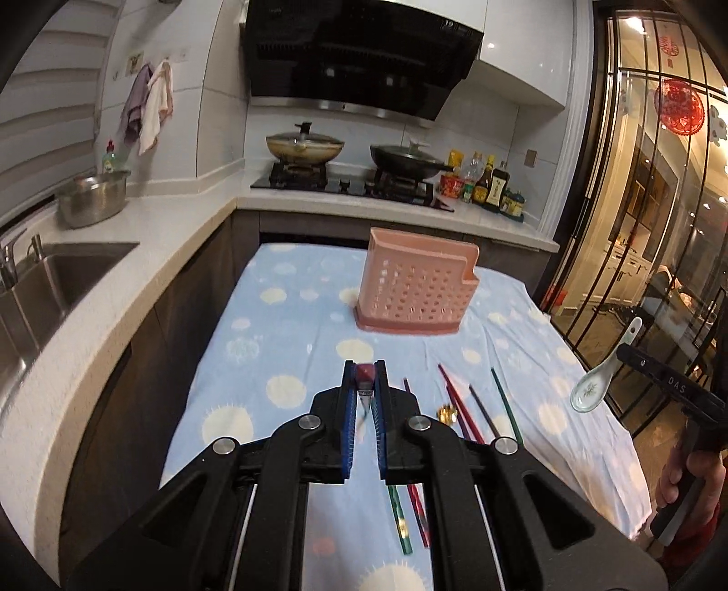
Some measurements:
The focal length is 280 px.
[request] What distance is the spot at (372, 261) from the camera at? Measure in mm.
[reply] 386
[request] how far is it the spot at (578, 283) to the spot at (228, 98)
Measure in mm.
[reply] 2774
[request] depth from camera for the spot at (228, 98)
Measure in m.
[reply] 0.778
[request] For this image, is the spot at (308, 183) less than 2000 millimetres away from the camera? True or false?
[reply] true
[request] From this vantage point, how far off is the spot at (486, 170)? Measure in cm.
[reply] 121.5
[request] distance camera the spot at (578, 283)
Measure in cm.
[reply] 196.6
